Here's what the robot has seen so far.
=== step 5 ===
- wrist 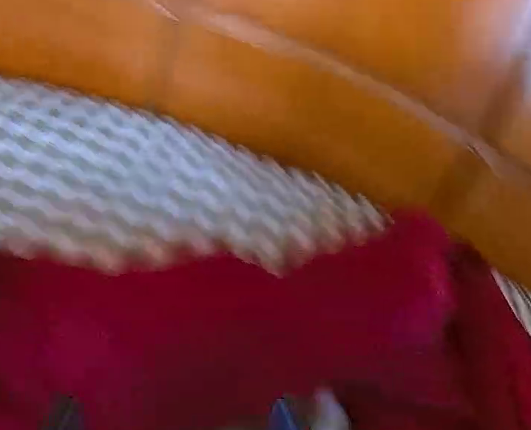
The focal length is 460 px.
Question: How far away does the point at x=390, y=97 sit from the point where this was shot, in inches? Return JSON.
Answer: {"estimate_in": 21.8}

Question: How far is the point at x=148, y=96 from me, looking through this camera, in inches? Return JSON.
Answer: {"estimate_in": 21.9}

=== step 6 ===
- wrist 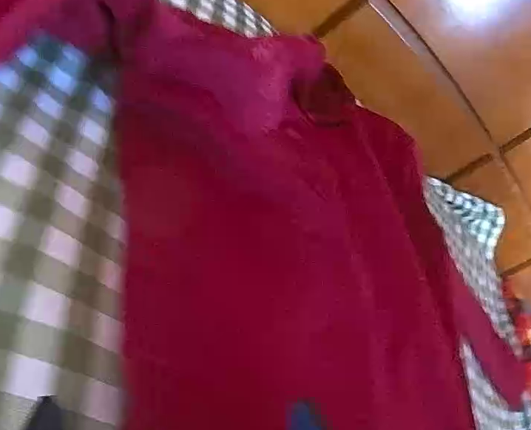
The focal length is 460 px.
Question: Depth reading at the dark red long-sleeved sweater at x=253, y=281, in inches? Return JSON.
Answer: {"estimate_in": 10.1}

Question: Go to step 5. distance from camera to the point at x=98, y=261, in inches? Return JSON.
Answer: {"estimate_in": 11.4}

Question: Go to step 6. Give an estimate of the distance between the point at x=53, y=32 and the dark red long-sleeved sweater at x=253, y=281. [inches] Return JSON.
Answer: {"estimate_in": 7.7}

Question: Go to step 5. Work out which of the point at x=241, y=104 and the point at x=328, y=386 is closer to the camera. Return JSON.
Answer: {"estimate": "point at x=328, y=386"}

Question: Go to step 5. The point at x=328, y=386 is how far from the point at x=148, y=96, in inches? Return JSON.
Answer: {"estimate_in": 16.8}

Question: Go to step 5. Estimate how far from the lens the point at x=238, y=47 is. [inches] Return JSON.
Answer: {"estimate_in": 20.9}

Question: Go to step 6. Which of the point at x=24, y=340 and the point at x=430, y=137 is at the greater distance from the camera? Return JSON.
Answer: {"estimate": "point at x=430, y=137"}

